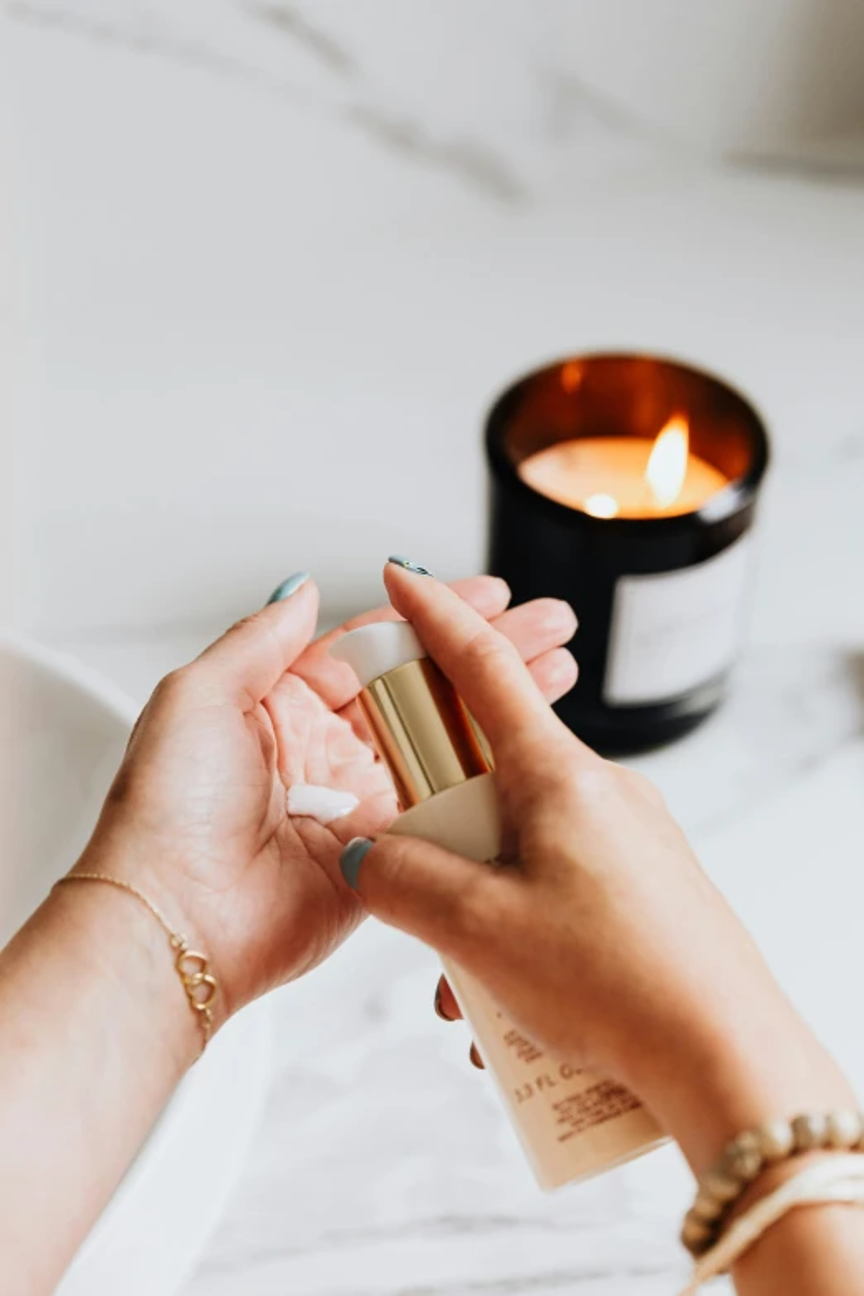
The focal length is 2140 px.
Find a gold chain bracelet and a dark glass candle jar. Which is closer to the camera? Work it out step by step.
Gold chain bracelet: pixel (182, 960), depth ≈ 56.4 cm
Dark glass candle jar: pixel (631, 560), depth ≈ 65.4 cm
Compare the depths: 56.4 < 65.4
Answer: gold chain bracelet
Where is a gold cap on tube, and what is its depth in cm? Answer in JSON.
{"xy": [412, 712], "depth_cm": 52.7}
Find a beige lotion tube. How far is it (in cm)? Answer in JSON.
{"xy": [470, 830], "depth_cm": 51.2}
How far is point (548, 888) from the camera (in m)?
0.48
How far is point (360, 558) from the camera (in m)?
0.80
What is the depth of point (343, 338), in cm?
90.1
